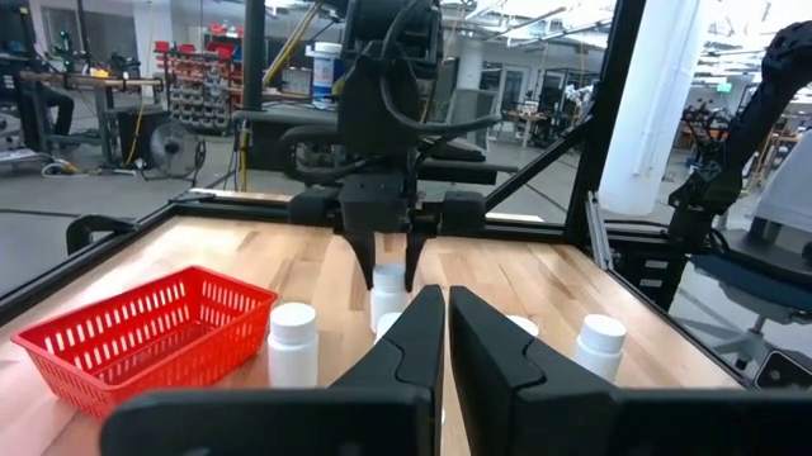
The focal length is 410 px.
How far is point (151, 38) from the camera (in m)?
3.602
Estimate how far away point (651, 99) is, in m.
3.177
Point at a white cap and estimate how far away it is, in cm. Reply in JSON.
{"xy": [602, 329], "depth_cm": 36.1}
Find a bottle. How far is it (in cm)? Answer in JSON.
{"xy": [294, 333], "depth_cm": 32.4}
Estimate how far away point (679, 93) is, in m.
3.148
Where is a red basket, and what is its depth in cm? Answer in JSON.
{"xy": [168, 335], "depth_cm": 43.6}
